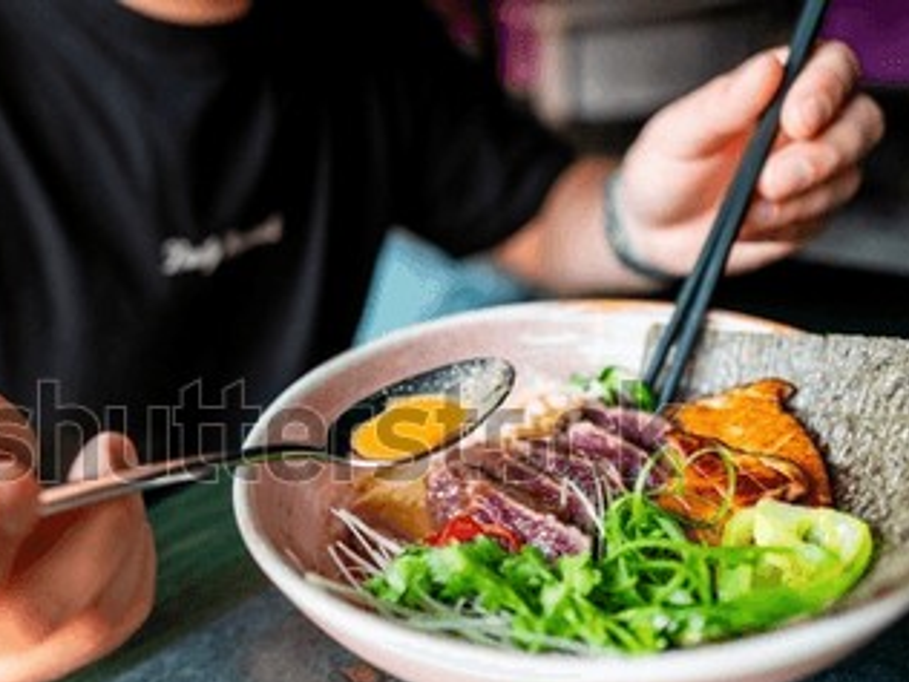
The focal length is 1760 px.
**Question:** Length of the straight line joining the bracelet @ 625,243 and the spot at 208,323?
[a] 196 millimetres [b] 667 millimetres [c] 106 millimetres [d] 361 millimetres
**Answer:** [a]

**Question:** which one closer to camera, the spot at 847,366 or the bracelet @ 625,243?
[a] the bracelet @ 625,243 [b] the spot at 847,366
**Answer:** [b]

**Question:** At what distance from the camera does the spot at 116,191 appear?
[a] 771 millimetres [b] 488 millimetres
**Answer:** [a]

**Question:** Tell me how far into the scene the spot at 827,404 sits, measured from the camera.
[a] 380 millimetres [b] 560 millimetres
**Answer:** [b]

**Question:** How far back from the lens is the spot at 208,323?
[a] 820 millimetres [b] 509 millimetres
**Answer:** [a]

**Question:** Estimate the real-world distance between the spot at 847,366 and the spot at 116,191.
[a] 347 millimetres [b] 497 millimetres
**Answer:** [a]

